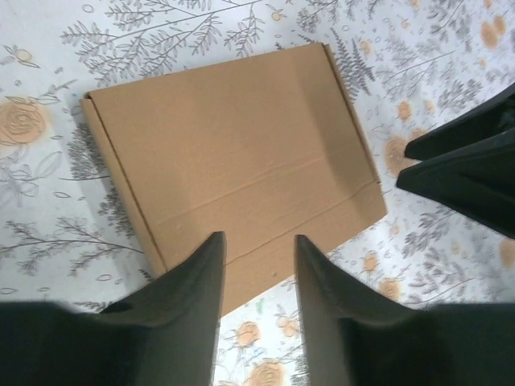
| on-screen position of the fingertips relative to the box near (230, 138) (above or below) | below |
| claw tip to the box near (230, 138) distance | 11 cm |
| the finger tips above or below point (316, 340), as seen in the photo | above |
